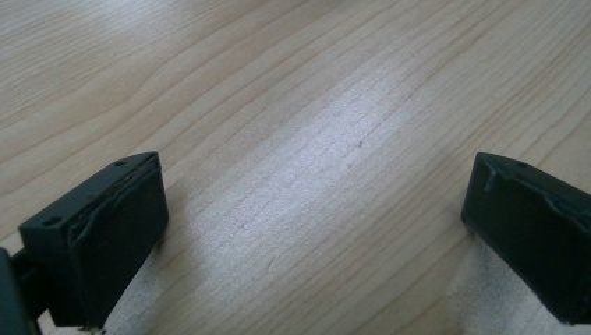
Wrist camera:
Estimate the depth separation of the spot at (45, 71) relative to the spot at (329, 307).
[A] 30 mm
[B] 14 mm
A
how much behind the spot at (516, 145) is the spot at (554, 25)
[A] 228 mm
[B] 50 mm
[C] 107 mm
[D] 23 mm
D
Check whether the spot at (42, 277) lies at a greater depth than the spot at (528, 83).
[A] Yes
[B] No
B
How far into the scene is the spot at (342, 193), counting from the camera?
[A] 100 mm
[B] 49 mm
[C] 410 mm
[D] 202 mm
A
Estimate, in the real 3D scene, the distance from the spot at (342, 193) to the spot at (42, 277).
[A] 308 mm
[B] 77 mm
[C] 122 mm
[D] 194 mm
B
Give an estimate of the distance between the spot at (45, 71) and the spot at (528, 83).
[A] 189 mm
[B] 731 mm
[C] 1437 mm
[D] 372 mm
A
